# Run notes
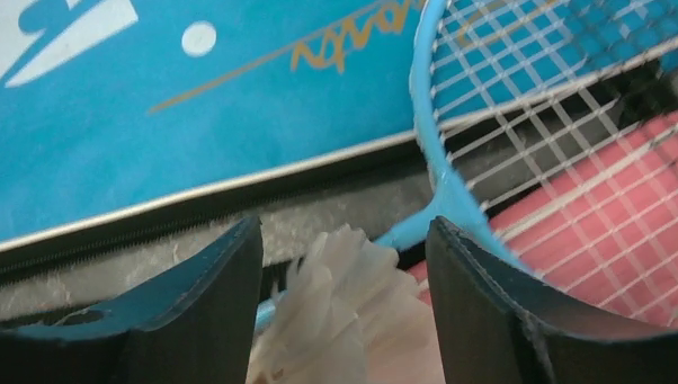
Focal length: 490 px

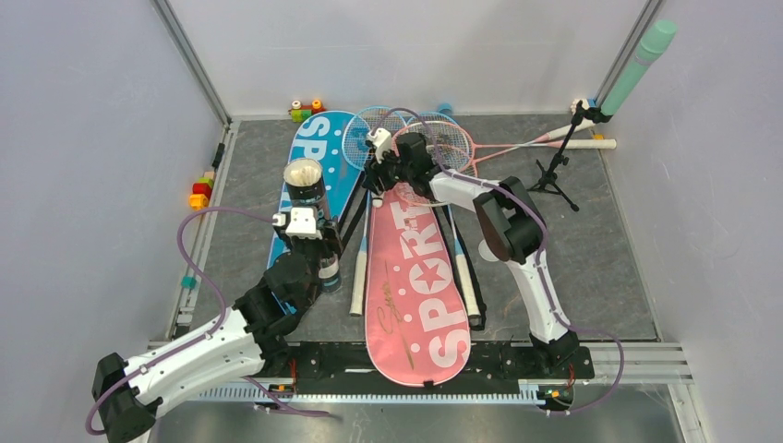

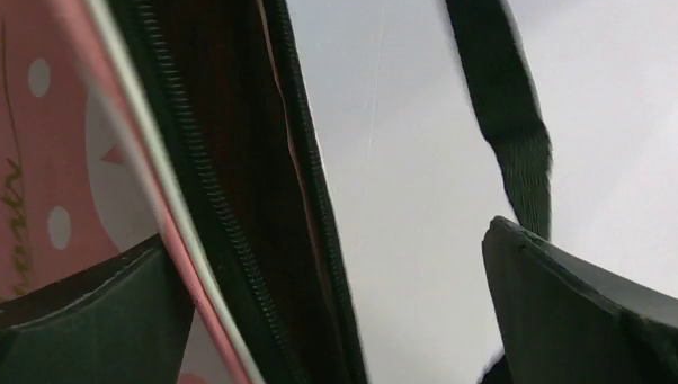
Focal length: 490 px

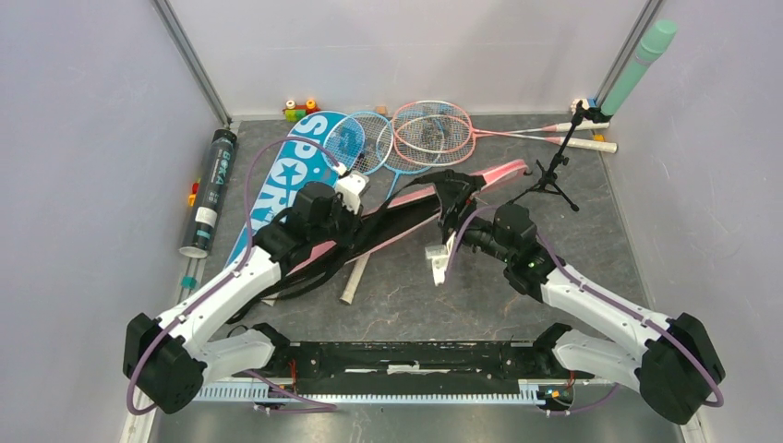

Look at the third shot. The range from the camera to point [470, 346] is 620 millimetres.
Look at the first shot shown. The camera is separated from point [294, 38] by 202 millimetres.
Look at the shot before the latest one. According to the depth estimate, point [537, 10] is 621 millimetres from the camera.
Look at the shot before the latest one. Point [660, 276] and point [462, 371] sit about 271 millimetres from each other.
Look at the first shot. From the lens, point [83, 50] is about 216 millimetres away.
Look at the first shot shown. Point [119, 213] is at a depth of 195 millimetres.
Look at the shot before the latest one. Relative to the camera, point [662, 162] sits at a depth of 593 millimetres.
